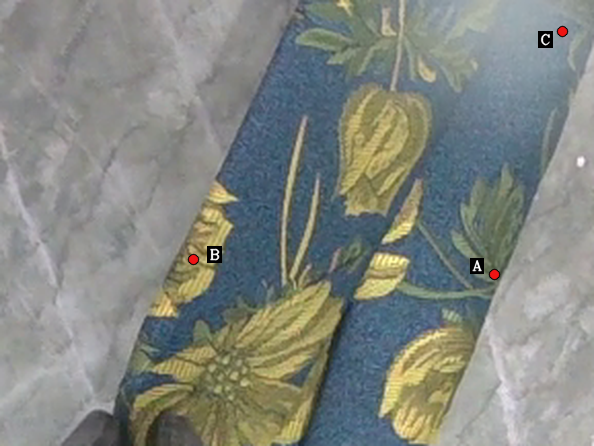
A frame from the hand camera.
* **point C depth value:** 16.1 cm
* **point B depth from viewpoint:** 14.3 cm
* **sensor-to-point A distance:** 16.4 cm
